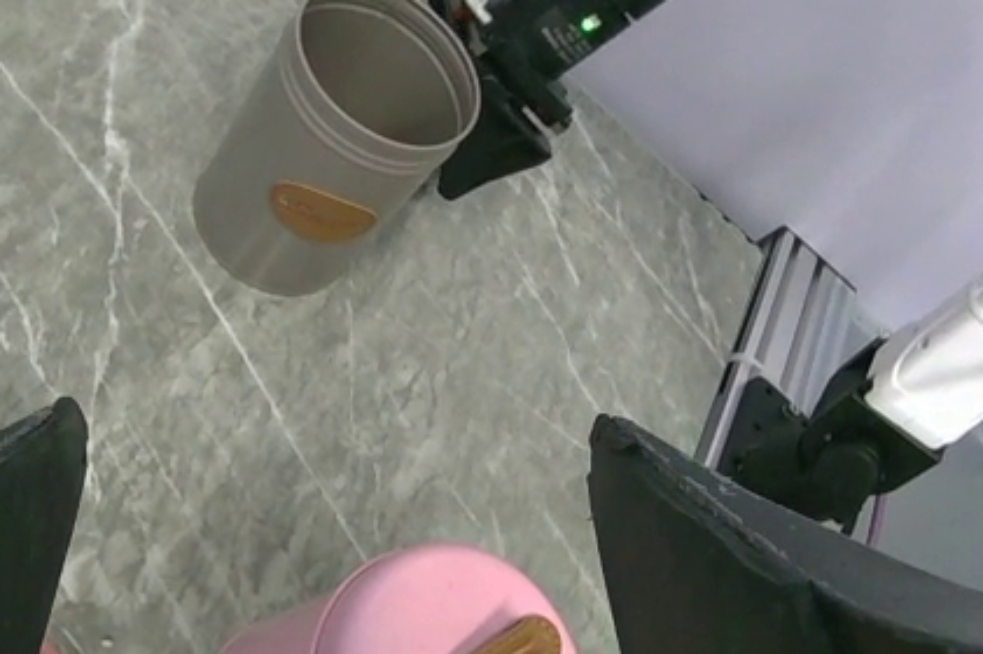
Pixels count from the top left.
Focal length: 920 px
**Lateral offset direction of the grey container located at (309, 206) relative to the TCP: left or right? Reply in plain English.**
From the hand's current position, the grey container located at (309, 206) is to the left.

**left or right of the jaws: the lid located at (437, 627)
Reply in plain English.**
To reach the lid located at (437, 627), the hand has to go right.

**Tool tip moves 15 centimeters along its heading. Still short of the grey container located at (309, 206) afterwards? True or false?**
true

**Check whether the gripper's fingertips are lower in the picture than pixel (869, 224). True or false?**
True.

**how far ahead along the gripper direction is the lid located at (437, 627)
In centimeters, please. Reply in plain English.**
Only counting the approach direction, the lid located at (437, 627) is forward of the fingertip plane by 4.1 centimeters.

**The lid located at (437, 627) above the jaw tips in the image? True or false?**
False.

